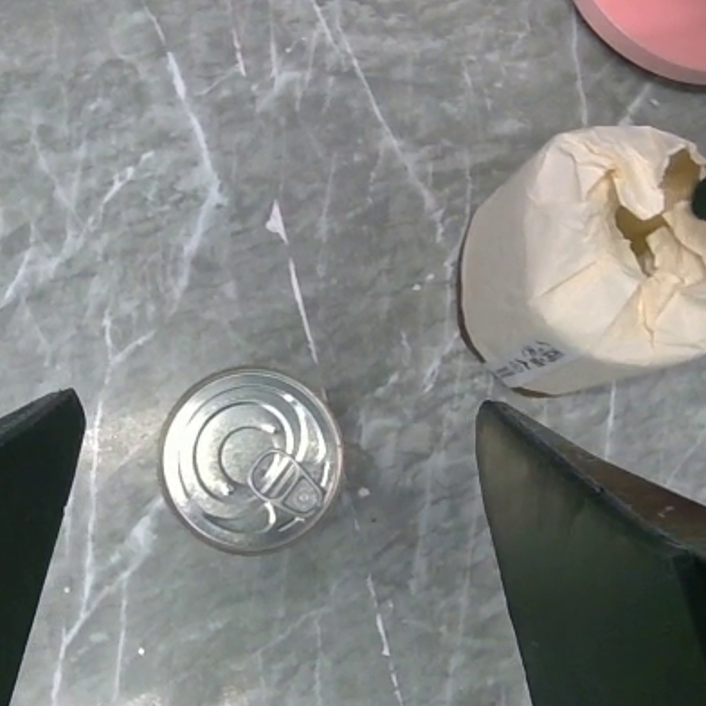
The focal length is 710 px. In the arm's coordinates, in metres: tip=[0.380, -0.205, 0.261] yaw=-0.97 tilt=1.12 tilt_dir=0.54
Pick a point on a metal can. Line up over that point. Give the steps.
Metal can: at (253, 443)
Going straight down, the gripper lands at: (248, 455)
Gap right in the picture ≈ 0.002 m
Gap up in the picture ≈ 0.005 m
Picture right, in the arm's axes = (cos(yaw), sin(yaw)) = (cos(-0.97), sin(-0.97)) = (0.565, -0.825)
Picture up, in the arm's axes = (-sin(yaw), cos(yaw)) = (0.825, 0.565)
Move = gap right × picture right + gap up × picture up = 0.002 × (0.565, -0.825) + 0.005 × (0.825, 0.565) = (0.005, 0.001) m
Goal = tip + move = (0.380, -0.205) + (0.005, 0.001) = (0.385, -0.204) m
Distance to move = √(0.005² + 0.001²) = 0.005 m
Already lined up (within 0.02 m)? 0.005 < 0.02, so yes
